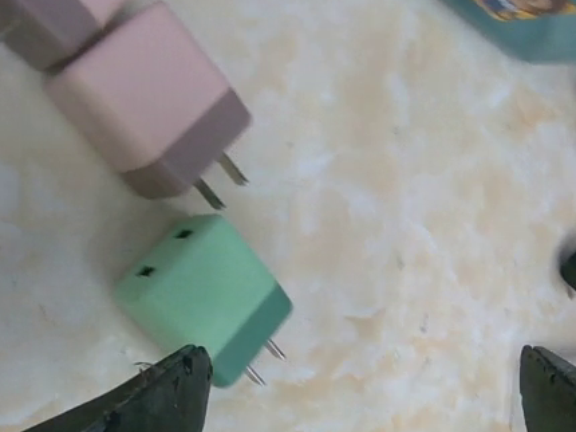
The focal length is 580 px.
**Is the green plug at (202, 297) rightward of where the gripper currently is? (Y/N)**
N

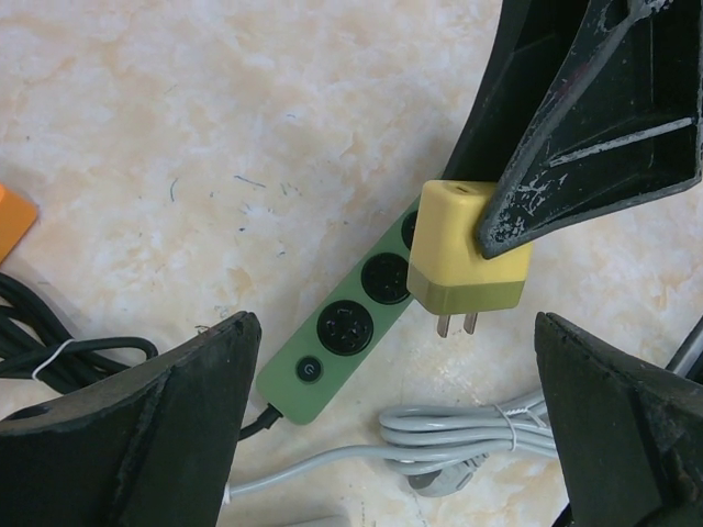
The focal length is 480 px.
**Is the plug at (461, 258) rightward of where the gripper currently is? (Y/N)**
Y

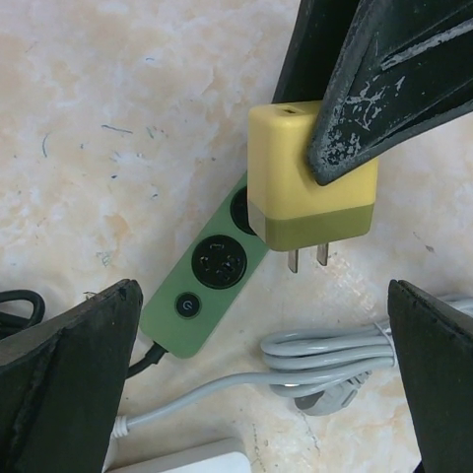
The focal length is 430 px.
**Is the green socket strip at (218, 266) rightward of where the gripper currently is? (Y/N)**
N

